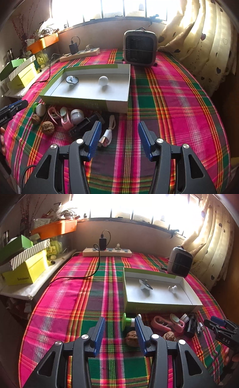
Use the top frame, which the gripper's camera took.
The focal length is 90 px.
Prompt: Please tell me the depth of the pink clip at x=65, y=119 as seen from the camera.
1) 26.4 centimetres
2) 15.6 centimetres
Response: 2)

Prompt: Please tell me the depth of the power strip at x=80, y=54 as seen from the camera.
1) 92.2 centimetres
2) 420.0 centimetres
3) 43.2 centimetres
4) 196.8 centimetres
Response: 3)

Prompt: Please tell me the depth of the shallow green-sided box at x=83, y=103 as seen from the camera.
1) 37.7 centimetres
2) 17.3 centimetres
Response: 2)

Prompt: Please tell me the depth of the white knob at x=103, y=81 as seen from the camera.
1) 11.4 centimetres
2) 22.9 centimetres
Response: 2)

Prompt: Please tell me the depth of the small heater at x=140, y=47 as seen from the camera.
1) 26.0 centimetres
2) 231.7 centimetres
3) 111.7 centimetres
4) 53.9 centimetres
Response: 1)

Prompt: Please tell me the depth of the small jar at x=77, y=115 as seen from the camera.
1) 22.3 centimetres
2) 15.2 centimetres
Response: 2)

